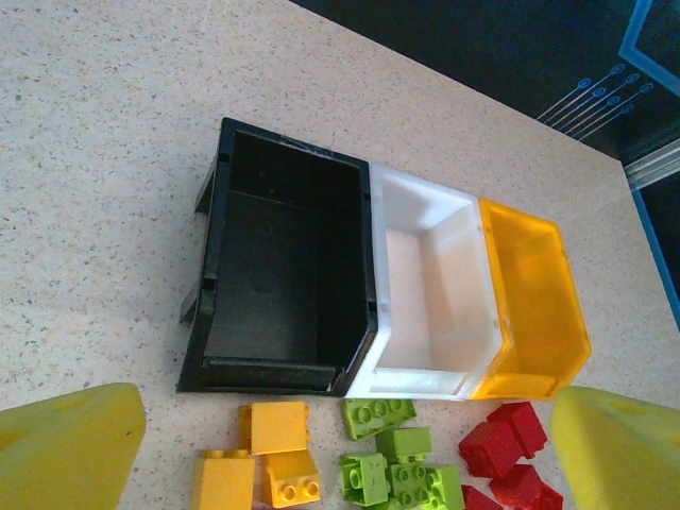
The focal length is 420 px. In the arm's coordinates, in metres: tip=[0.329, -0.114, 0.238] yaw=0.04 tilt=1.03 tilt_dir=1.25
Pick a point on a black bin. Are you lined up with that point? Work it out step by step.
Black bin: at (213, 266)
Where the gripper would land, going straight down: (174, 437)
Error right in the picture: about -0.007 m (as if seen from straight overhead; perspective puts the point's pixel right of the landing spot)
Error up in the picture: about 0.088 m
Picture right, in the arm's axes = (cos(yaw), sin(yaw)) = (cos(0.04), sin(0.04)) = (0.999, 0.040)
Picture up, in the arm's axes = (-sin(yaw), cos(yaw)) = (-0.040, 0.999)
Move = error right * picture right + error up * picture up = -0.007 * (0.999, 0.040) + 0.088 * (-0.040, 0.999) = (-0.011, 0.088) m
Target = tip + move = (0.329, -0.114) + (-0.011, 0.088) = (0.318, -0.026) m
Distance to move = sqrt((-0.011)^2 + 0.088^2) = 0.089 m
Lined up (within 0.02 m)? 0.089 >= 0.02, so no
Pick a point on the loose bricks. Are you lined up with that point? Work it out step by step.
Loose bricks: at (393, 474)
Where the gripper would land, going straight down: (174, 437)
Error right in the picture: about 0.160 m
Error up in the picture: about -0.022 m
Picture right, in the arm's axes = (cos(yaw), sin(yaw)) = (cos(0.04), sin(0.04)) = (0.999, 0.040)
Picture up, in the arm's axes = (-sin(yaw), cos(yaw)) = (-0.040, 0.999)
Move = error right * picture right + error up * picture up = 0.160 * (0.999, 0.040) + (-0.022) * (-0.040, 0.999) = (0.161, -0.016) m
Target = tip + move = (0.329, -0.114) + (0.161, -0.016) = (0.490, -0.130) m
Distance to move = sqrt(0.161^2 + (-0.016)^2) = 0.162 m
Lined up (within 0.02 m)? 0.162 >= 0.02, so no
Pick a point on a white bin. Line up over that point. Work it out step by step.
White bin: at (426, 202)
Where the gripper would land, going straight down: (174, 437)
Error right in the picture: about 0.180 m
Error up in the picture: about 0.206 m
Picture right, in the arm's axes = (cos(yaw), sin(yaw)) = (cos(0.04), sin(0.04)) = (0.999, 0.040)
Picture up, in the arm's axes = (-sin(yaw), cos(yaw)) = (-0.040, 0.999)
Move = error right * picture right + error up * picture up = 0.180 * (0.999, 0.040) + 0.206 * (-0.040, 0.999) = (0.172, 0.213) m
Target = tip + move = (0.329, -0.114) + (0.172, 0.213) = (0.501, 0.099) m
Distance to move = sqrt(0.172^2 + 0.213^2) = 0.274 m
Already lined up (within 0.02 m)? 0.274 >= 0.02, so no
